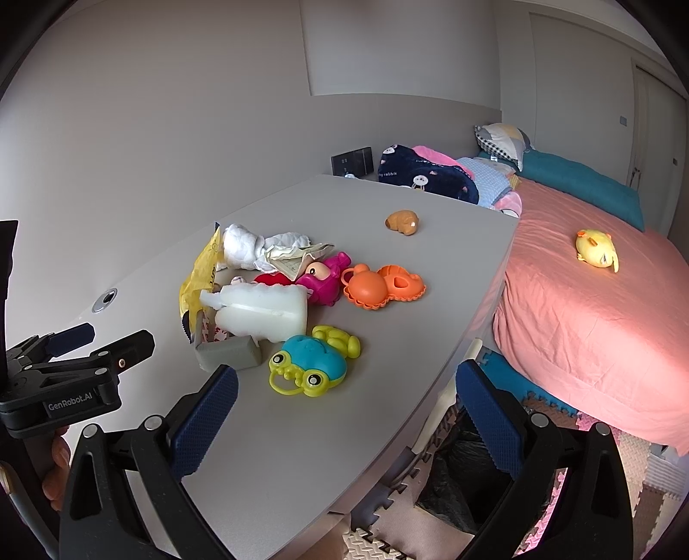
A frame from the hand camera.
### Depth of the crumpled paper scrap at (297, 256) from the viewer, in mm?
The depth is 265 mm.

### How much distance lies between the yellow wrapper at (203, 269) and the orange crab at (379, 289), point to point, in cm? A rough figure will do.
It's about 19 cm.

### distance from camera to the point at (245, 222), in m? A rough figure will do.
Roughly 0.46 m.

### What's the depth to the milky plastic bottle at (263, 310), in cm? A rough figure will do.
It's 22 cm away.

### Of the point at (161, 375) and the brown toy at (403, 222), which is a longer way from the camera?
It would be the brown toy at (403, 222).

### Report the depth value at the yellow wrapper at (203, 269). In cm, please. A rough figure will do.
That's 26 cm.

